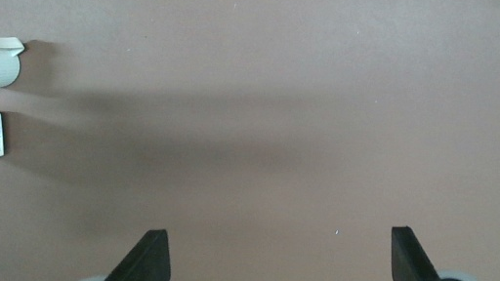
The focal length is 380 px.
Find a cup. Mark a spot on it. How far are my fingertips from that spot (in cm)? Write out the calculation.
Where the fingertips would meet: at (282, 233), depth ≈ 16.4 cm
Cup: at (6, 48), depth ≈ 58.9 cm
Forward = object depth - fingertip depth = 58.9 - 16.4 = 42.5 cm
Right of the fingertips ≈ -46.3 cm
Down from the fingertips ≈ -13.5 cm
Total distance = sqrt(forward^2 + right^2 + down^2) = sqrt(42.5^2 + (-46.3)^2 + (-13.5)^2) = 64.3 cm
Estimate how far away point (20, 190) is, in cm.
64.8
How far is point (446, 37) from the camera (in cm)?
57.8
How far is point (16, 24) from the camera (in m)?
0.611
